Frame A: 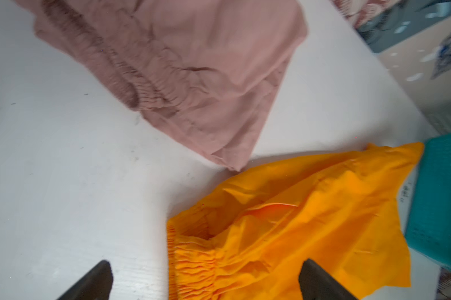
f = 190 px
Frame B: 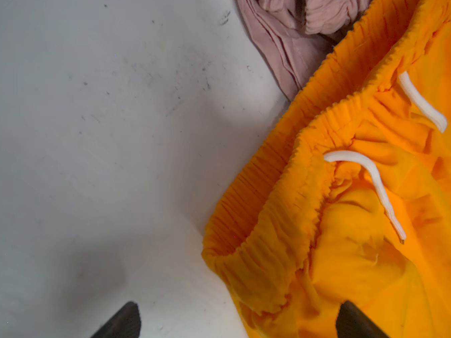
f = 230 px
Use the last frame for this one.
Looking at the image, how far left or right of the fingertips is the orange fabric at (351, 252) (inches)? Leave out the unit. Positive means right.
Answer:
2.6
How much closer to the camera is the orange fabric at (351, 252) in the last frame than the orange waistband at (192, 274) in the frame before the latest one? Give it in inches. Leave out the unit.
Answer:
2.7
